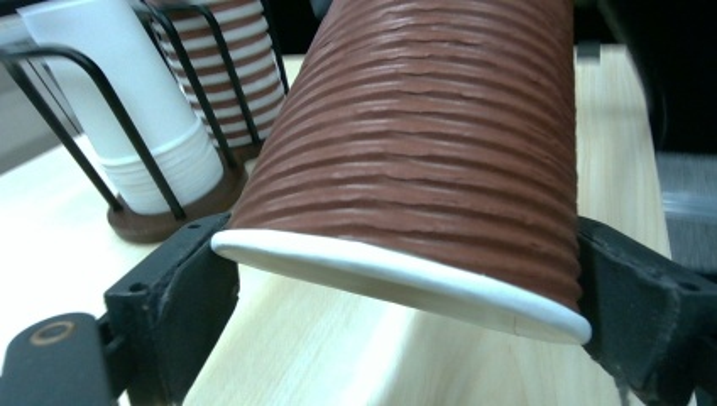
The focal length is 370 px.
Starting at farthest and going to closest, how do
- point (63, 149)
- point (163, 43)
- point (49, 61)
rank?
point (63, 149), point (163, 43), point (49, 61)

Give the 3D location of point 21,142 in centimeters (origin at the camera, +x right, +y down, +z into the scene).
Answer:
(-116.3, -20.5, 125.9)

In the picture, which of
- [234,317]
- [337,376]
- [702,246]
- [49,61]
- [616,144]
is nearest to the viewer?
[337,376]

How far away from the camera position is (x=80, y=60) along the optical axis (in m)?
0.184

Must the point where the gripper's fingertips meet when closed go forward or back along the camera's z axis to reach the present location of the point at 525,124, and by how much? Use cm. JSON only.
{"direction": "back", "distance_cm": 5.1}

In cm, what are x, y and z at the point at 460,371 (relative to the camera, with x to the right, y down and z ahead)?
(4.2, 6.8, 14.6)

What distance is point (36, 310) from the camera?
0.721 feet

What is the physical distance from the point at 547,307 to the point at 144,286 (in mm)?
65

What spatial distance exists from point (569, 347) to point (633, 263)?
100mm

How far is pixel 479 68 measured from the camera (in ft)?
0.205

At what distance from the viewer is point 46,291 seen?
23.1cm

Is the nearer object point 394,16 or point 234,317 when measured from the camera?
point 394,16

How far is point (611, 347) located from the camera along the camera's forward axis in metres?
0.070

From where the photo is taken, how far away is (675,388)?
2.44 inches

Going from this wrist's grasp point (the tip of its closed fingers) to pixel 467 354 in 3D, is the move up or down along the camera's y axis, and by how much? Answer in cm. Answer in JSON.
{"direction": "down", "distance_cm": 5.6}

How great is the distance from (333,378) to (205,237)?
0.341 feet

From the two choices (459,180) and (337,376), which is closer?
(459,180)

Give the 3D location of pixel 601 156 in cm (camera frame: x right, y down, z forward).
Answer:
(16.3, -3.0, 24.2)

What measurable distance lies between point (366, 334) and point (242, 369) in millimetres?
58

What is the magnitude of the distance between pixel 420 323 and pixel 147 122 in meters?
0.201

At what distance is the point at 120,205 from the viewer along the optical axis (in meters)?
0.275

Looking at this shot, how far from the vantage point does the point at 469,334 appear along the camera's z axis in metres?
0.158

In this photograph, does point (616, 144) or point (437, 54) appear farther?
point (616, 144)

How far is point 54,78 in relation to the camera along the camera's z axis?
21.9cm

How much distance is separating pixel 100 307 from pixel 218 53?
19.2 centimetres

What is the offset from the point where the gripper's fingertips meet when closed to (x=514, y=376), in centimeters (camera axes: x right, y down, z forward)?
(5.1, 6.1, 2.8)

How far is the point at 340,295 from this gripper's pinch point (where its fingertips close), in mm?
89
